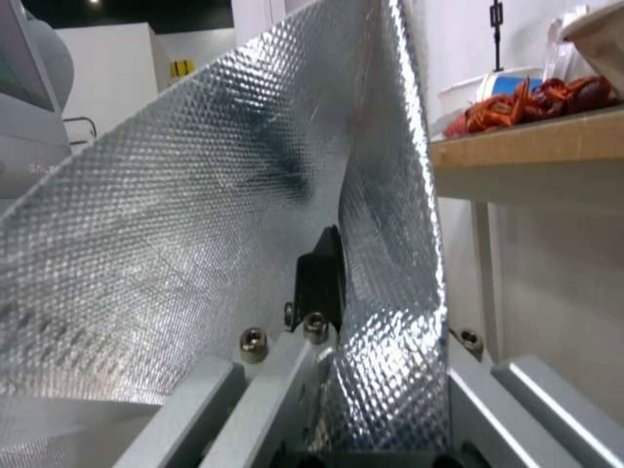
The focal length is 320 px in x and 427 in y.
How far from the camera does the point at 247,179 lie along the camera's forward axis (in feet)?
0.445

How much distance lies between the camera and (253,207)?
0.466ft

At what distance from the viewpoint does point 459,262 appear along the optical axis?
1370 mm

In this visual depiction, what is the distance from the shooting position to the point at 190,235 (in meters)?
0.134

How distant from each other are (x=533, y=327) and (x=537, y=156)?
1.015 m

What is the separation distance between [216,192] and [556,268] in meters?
1.111

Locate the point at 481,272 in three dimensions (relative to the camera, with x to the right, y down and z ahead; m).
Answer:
(0.580, 0.096, 1.110)

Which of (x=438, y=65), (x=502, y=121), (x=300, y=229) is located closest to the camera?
(x=300, y=229)

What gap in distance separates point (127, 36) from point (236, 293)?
375.8 cm

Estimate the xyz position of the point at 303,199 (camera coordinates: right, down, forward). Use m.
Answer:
(-0.006, -0.013, 0.150)

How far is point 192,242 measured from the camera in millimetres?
136

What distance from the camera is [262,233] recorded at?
149 millimetres

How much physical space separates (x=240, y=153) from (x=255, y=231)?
0.030m

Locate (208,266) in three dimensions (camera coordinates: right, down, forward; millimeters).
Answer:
(-48, 10, 143)

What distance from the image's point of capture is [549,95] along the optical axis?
1.051ft

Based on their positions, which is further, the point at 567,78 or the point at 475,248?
the point at 475,248

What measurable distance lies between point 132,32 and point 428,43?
9.831ft

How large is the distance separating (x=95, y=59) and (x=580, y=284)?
377.9cm

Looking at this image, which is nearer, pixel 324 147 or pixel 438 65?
pixel 324 147

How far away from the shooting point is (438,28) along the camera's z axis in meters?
1.316

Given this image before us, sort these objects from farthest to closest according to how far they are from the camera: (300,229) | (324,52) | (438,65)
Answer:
(438,65)
(300,229)
(324,52)

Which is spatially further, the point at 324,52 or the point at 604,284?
the point at 604,284

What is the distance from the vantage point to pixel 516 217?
1052 millimetres
